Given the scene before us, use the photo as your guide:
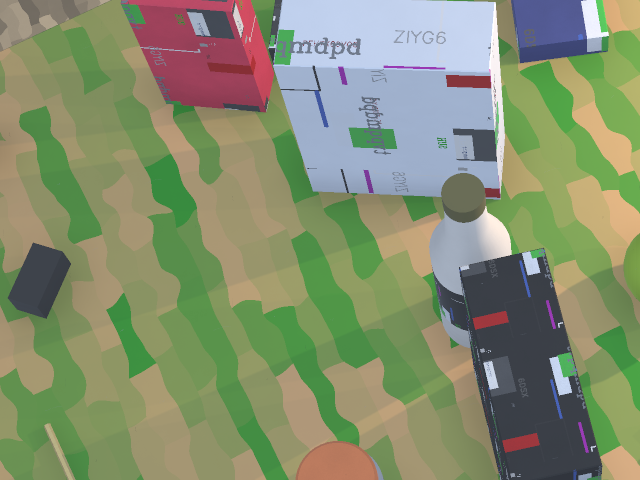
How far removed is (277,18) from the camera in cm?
144.6

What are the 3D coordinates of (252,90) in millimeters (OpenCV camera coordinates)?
(-57, -127, 1409)

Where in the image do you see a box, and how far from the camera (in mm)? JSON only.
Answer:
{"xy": [393, 93], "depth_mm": 1230}

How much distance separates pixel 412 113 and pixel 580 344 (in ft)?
0.771

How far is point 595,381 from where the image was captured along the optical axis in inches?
51.44

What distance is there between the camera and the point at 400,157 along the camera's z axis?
52.27 inches

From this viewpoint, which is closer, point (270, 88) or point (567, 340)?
point (567, 340)

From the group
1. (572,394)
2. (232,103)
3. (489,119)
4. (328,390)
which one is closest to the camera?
(572,394)

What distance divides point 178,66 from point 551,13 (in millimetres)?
321

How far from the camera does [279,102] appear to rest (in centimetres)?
144.6

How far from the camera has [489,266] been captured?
3.696 ft

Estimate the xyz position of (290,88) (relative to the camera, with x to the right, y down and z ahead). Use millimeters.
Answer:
(-22, -113, 1241)

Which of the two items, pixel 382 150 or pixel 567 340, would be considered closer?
pixel 567 340

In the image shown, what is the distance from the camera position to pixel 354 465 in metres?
1.153

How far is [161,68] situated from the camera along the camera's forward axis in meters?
1.399

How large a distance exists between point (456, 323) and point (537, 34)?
0.912ft

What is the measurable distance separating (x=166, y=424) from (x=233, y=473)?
0.070 metres

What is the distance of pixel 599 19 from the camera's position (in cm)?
140.5
